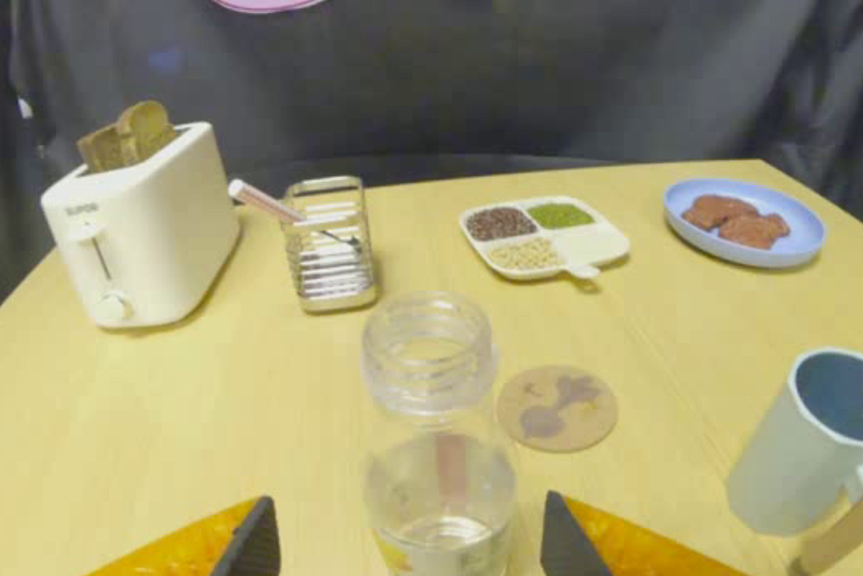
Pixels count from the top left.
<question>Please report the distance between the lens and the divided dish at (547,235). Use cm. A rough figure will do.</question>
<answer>52 centimeters.</answer>
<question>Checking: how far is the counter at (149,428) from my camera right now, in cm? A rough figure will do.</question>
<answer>35 centimeters.</answer>
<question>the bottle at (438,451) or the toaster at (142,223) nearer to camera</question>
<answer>The bottle.</answer>
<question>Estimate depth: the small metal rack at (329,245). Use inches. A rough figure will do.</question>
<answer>17 inches.</answer>
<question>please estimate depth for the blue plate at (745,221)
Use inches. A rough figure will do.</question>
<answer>21 inches.</answer>
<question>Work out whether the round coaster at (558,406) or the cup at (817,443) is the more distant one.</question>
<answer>The round coaster.</answer>
